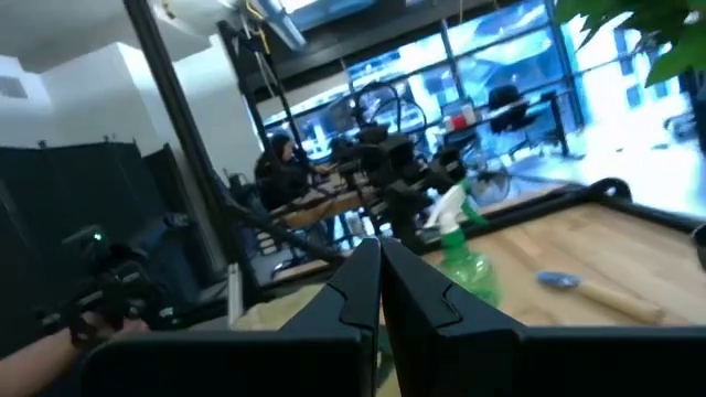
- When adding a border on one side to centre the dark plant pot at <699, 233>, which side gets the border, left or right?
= right
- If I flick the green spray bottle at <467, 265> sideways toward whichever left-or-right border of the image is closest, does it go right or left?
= right
